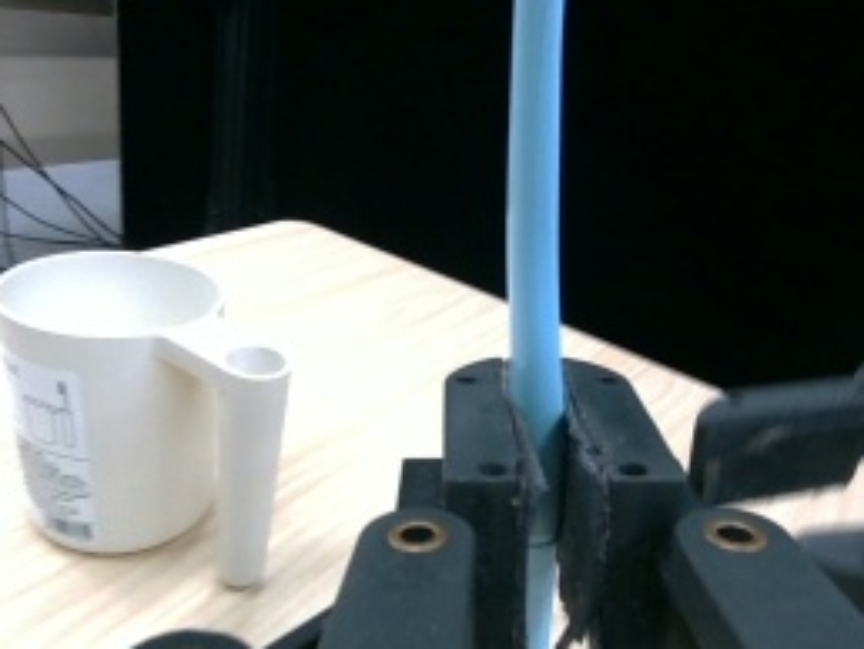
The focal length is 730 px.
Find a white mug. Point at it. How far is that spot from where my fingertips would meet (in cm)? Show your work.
Where the fingertips would meet: at (533, 416), depth: about 11.4 cm
White mug: at (149, 393), depth: about 24.2 cm
Ahead = object depth - fingertip depth = 24.2 - 11.4 = 12.8 cm
Right of the fingertips: about -11.7 cm
Down from the fingertips: about 0.1 cm
Straight-line distance = sqrt(ahead^2 + right^2 + down^2) = sqrt(12.8^2 + (-11.7)^2 + 0.1^2) = 17.3 cm
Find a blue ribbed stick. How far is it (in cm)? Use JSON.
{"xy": [534, 148], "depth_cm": 9.0}
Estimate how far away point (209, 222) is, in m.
1.39
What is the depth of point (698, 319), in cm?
94.5
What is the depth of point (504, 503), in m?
0.08
